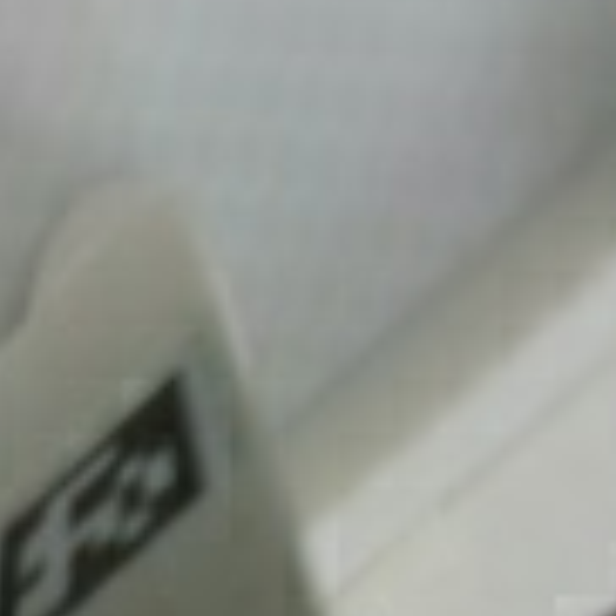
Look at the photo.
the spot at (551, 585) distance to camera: 16.2 centimeters
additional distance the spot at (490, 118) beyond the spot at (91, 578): 9.0 centimeters
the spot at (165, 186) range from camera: 16.7 centimeters
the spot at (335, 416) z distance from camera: 17.1 centimeters
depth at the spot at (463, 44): 17.5 centimeters
